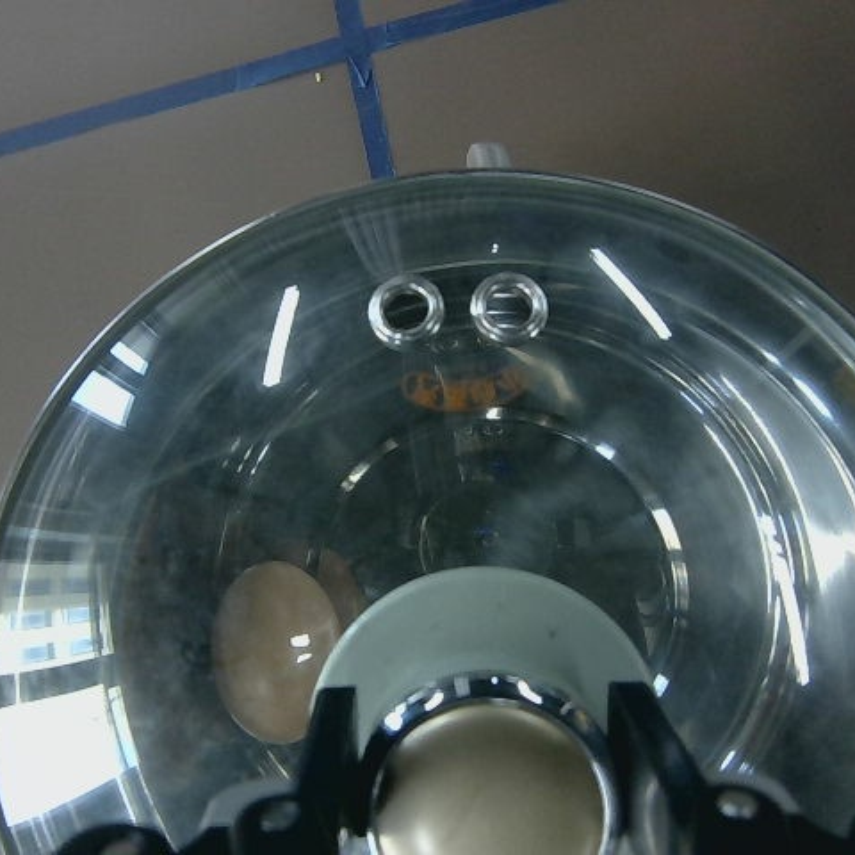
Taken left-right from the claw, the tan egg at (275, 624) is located 2.4 inches to the left.
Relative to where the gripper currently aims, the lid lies 2.6 inches to the right and 1.1 inches up.
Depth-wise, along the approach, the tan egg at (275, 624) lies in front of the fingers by 4.3 inches.
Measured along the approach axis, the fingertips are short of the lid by 4.4 inches.
